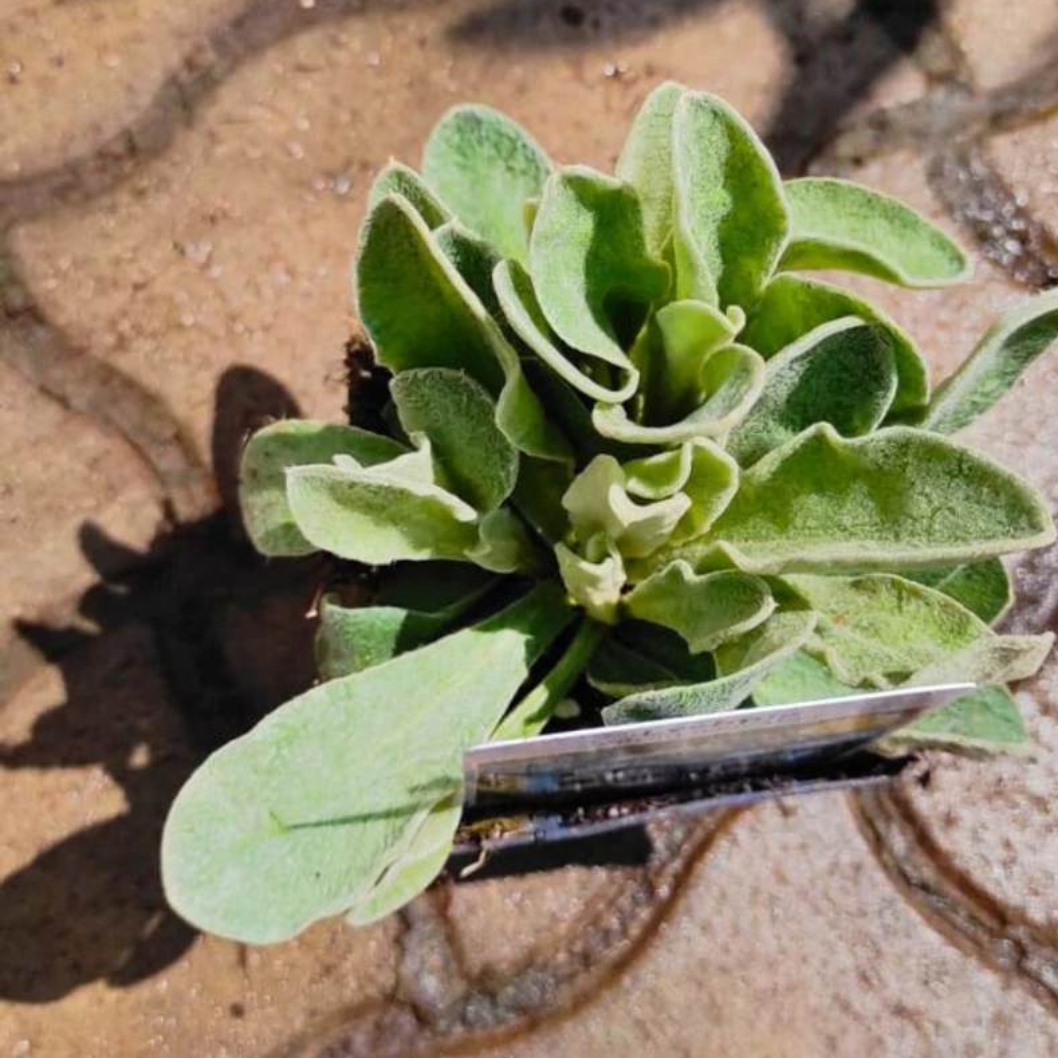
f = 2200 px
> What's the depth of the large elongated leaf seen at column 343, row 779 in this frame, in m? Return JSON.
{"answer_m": 0.374}
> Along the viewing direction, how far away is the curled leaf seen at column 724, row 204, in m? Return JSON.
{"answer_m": 0.378}
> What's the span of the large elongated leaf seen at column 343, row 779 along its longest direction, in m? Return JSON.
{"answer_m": 0.083}
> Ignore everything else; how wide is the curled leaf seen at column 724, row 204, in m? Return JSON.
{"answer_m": 0.018}
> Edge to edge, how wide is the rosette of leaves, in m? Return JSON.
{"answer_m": 0.172}
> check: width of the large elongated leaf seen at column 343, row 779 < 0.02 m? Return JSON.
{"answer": false}
